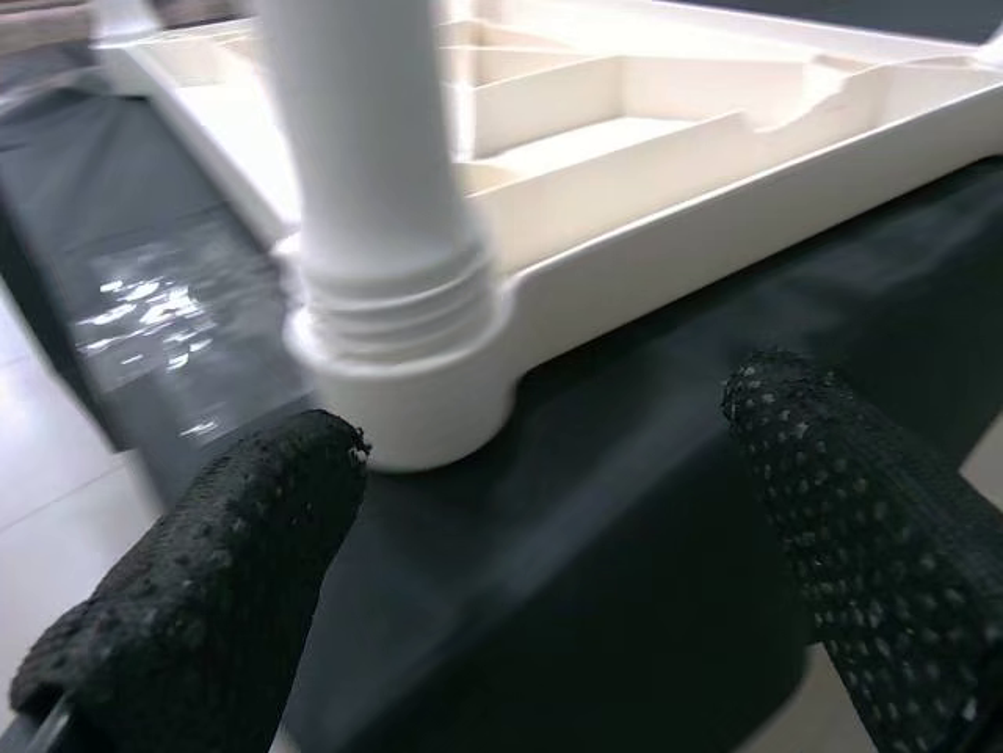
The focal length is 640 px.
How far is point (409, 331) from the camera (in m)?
0.13
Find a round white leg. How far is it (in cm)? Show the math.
Pixel: (398, 325)
Opposite edges: (292, 240), (474, 222)
Apparent size = sqrt((474 - 292)^2 + (240 - 222)^2) = 183 px
True size ≈ 3.7 cm
Distance = focal length * true size / apparent size = 640 * 3.7 / 183 = 12.9 cm
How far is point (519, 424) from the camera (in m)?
0.17
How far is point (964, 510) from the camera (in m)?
0.06
